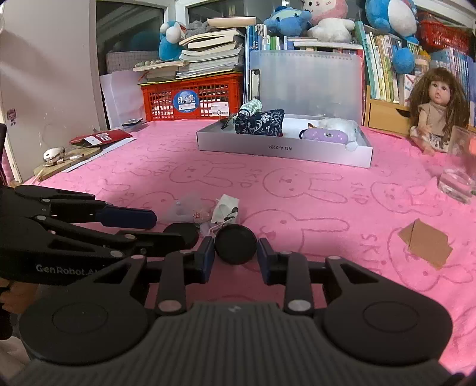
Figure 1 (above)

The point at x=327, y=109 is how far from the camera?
55.0 centimetres
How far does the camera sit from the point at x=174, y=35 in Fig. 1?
60.2 centimetres
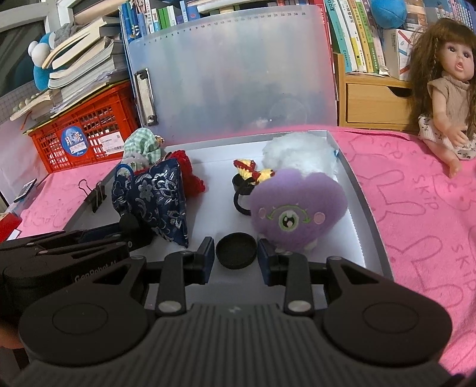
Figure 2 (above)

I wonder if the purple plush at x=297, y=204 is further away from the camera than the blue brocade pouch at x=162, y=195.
nope
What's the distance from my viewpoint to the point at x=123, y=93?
34.6 centimetres
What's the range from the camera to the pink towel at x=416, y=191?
19.1 centimetres
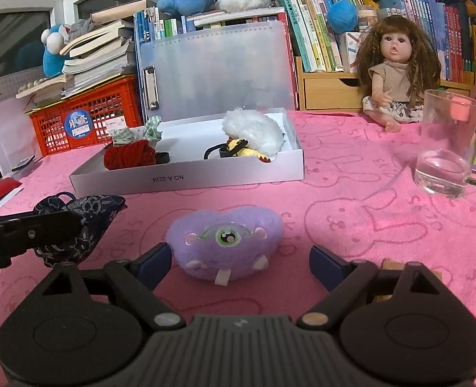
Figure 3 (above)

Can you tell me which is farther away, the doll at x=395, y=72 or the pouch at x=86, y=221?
the doll
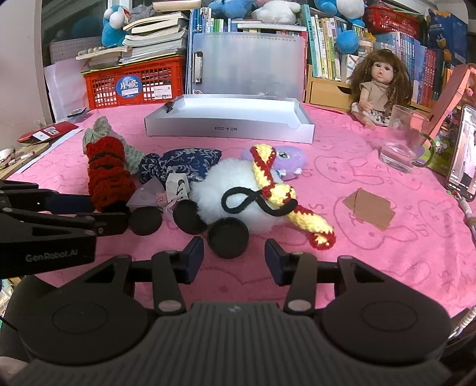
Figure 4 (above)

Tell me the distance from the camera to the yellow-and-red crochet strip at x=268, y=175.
18.4 centimetres
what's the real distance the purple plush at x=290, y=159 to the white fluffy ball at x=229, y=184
9.2 centimetres
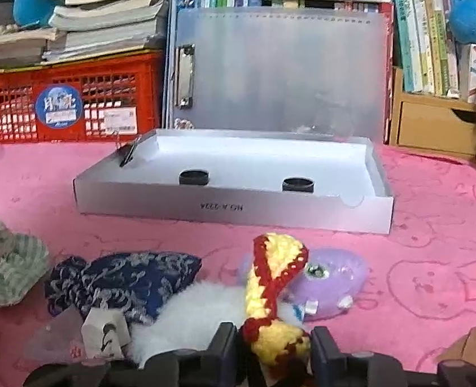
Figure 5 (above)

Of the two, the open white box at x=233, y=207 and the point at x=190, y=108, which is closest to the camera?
the open white box at x=233, y=207
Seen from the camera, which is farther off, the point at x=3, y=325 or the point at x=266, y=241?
the point at x=3, y=325
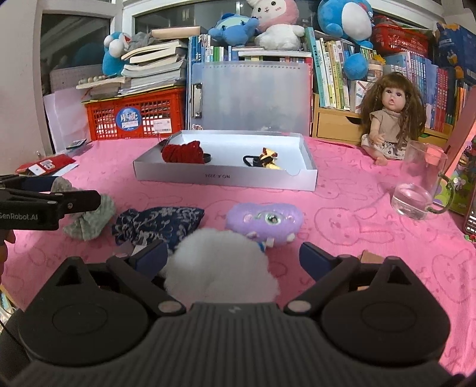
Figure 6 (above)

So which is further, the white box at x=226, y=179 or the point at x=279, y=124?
the point at x=279, y=124
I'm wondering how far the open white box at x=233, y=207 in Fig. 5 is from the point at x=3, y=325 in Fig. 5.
21.3 centimetres
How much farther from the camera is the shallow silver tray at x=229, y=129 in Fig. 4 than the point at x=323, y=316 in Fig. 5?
12.6 centimetres
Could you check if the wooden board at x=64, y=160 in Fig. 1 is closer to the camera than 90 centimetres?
yep
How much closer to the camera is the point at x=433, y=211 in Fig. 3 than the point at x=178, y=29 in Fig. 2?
9.4 centimetres
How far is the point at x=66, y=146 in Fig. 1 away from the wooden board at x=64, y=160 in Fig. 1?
13.5 centimetres
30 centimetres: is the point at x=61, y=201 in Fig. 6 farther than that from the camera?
nope
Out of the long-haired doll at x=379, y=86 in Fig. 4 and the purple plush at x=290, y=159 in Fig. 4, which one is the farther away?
the long-haired doll
